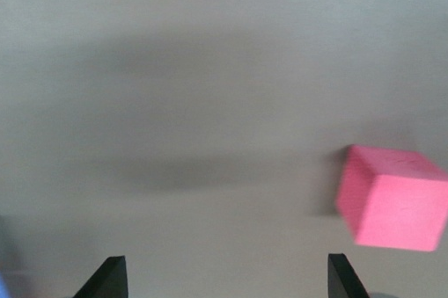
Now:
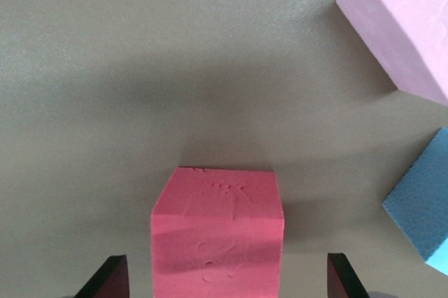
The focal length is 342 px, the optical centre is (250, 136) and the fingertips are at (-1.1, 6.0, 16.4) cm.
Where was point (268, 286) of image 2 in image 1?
[436, 225]
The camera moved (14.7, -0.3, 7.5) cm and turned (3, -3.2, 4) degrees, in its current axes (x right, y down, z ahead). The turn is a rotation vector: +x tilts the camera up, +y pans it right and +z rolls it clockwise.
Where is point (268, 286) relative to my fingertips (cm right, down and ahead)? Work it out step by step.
In image 1: (436, 225)
Lens distortion: small
Without the rotation = (436, 225) rotated by (-3, 3.2, -4) degrees = (471, 233)
Shift in x = 471 - 268 = 203 px
Pixels from centre = 471 - 250 = 221 px
Depth = (focal length * move right - pixels from centre * move ahead) / shift = (342 * 14.7 - 221 * 7.5) / 203 = (5027.4 - 1657.5) / 203 = 3369.9 / 203 = 16.6 cm
Right of the camera = (x - centre x) * depth / focal length = (268 - 250) * 16.6 / 342 = 0.9 cm
Down from the camera = (y - centre y) * depth / focal length = (286 - 136) * 16.6 / 342 = 7.3 cm
Offset = (right, down, depth) - fingertips = (0.9, 7.3, 16.6) - (-1.1, 6.0, 16.4) = (2.0, 1.3, 0.2) cm
Between the fingers? maybe
